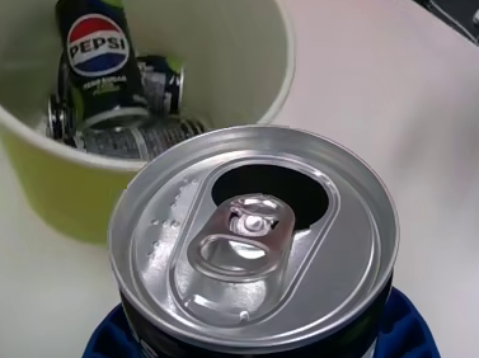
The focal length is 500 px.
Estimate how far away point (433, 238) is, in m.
0.579
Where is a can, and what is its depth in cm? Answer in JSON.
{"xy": [103, 70], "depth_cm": 35.6}
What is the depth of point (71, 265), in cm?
43.2
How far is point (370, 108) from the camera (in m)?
0.638
